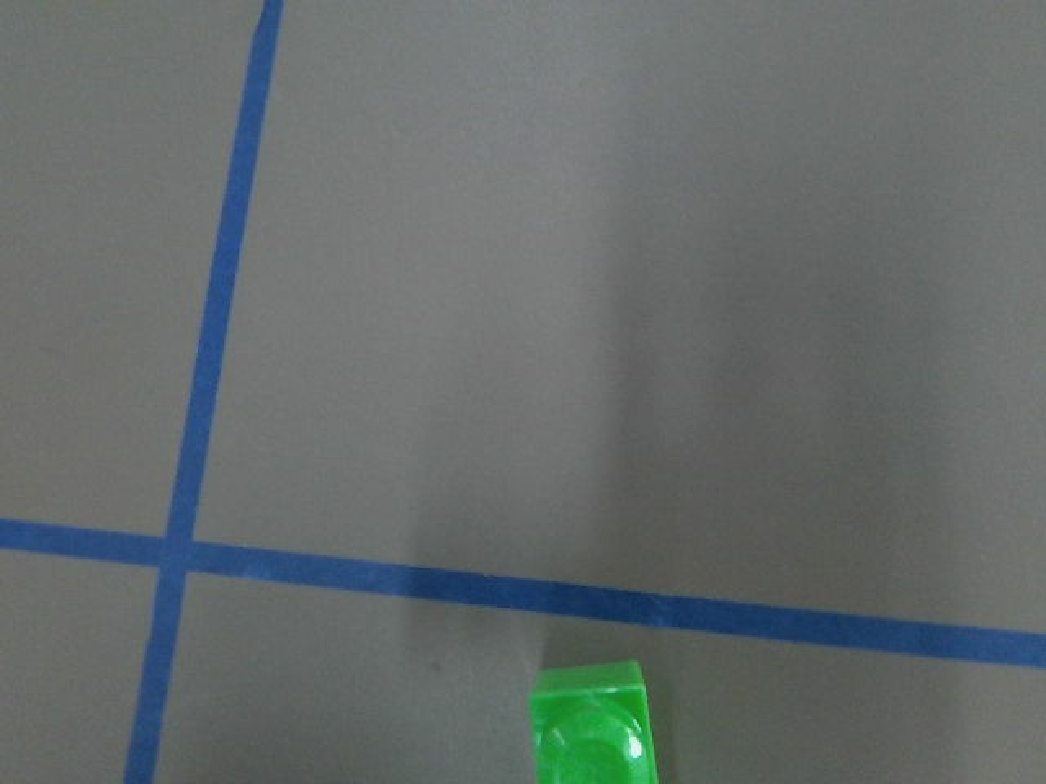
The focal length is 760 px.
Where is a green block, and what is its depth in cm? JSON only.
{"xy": [592, 740], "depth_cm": 18.1}
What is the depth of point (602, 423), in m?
0.251
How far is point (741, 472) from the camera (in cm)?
24.4
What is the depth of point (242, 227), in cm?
27.4
